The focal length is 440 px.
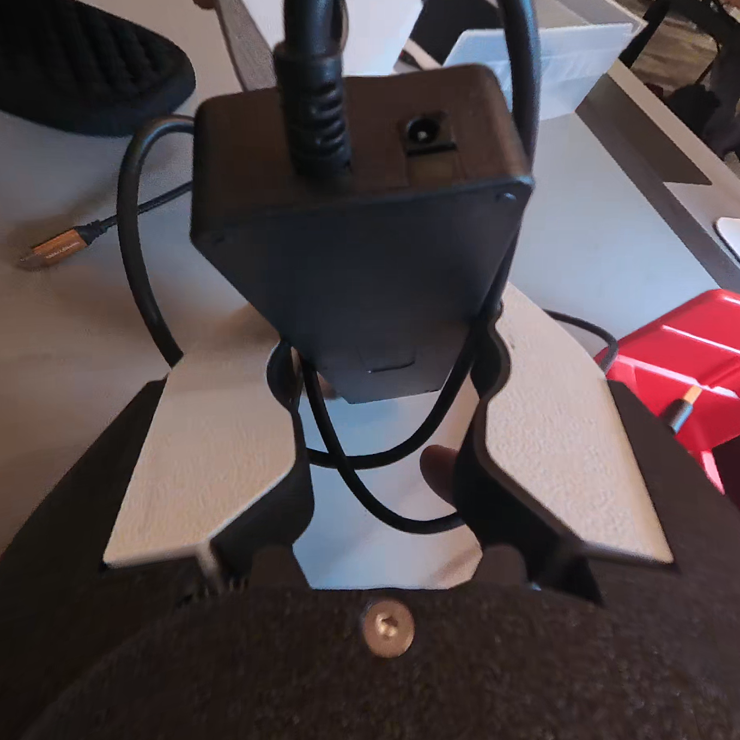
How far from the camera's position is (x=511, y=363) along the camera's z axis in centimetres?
9.4

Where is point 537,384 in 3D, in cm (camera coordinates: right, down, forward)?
(3.4, 0.2, 8.9)

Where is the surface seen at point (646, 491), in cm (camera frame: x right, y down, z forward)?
(4.3, 1.8, 7.0)

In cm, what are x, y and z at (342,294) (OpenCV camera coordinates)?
(-0.5, -1.4, 7.7)

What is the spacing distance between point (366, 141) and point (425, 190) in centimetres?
1.0

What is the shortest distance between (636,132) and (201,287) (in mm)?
541

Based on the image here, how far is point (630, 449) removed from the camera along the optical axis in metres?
0.076

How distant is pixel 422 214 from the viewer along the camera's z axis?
0.056m

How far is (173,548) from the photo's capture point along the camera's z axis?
6.6 cm

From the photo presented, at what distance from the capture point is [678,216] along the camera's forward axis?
40.9 centimetres

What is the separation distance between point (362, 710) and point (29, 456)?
0.625 feet

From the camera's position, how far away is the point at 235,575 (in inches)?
2.83

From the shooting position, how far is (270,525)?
0.240 ft

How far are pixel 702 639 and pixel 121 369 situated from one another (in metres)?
0.220

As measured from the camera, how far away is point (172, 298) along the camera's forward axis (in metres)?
0.232

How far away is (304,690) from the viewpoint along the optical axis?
4.9 cm

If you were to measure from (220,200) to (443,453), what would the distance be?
0.135 metres
